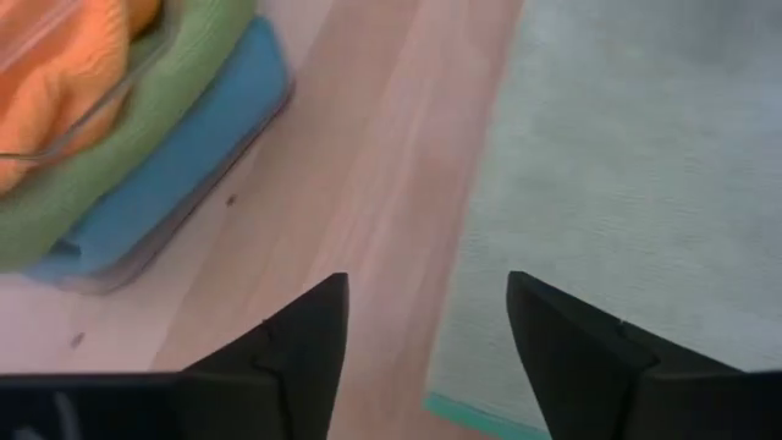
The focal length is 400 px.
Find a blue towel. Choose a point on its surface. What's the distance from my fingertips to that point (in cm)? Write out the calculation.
Where the fingertips would meet: at (431, 293), depth ≈ 11.0 cm
Blue towel: at (242, 97), depth ≈ 17.0 cm
Forward = object depth - fingertip depth = 17.0 - 11.0 = 6.0 cm
Right of the fingertips ≈ -7.5 cm
Down from the fingertips ≈ -7.4 cm
Straight-line distance = sqrt(forward^2 + right^2 + down^2) = sqrt(6.0^2 + (-7.5)^2 + (-7.4)^2) = 12.1 cm
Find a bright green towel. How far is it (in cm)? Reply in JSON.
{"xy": [47, 203], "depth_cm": 12.1}
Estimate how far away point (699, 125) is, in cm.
17.0
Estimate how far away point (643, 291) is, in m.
0.149
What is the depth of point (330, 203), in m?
0.174
